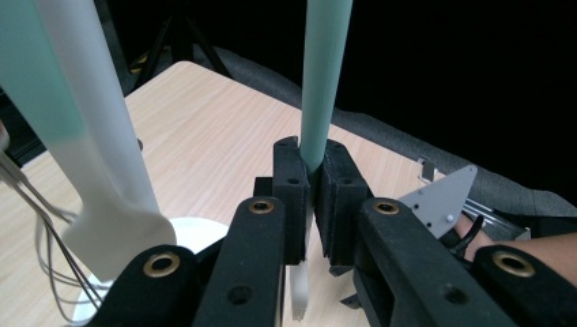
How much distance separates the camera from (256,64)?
1520 mm

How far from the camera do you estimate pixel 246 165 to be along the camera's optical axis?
481mm

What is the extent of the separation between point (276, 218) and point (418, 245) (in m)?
0.03

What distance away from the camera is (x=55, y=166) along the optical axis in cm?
41.9

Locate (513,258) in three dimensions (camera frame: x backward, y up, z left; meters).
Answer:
(-0.061, -0.020, -0.047)

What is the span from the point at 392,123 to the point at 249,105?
3.213 ft

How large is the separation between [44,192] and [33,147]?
39.52 inches

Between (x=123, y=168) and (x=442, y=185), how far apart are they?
252mm

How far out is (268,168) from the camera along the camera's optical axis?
19.10 inches

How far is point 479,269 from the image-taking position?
0.06 metres

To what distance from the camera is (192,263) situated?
0.06 m

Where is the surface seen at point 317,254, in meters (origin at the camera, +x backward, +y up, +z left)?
(-0.406, -0.124, -0.040)

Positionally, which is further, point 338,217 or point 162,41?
point 162,41

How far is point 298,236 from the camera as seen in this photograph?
0.284 feet

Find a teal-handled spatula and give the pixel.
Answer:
[102, 170]

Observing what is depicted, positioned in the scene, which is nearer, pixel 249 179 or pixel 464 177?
pixel 464 177

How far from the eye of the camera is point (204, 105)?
552 millimetres

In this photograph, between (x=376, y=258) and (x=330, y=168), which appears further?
(x=330, y=168)

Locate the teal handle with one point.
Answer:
[324,82]
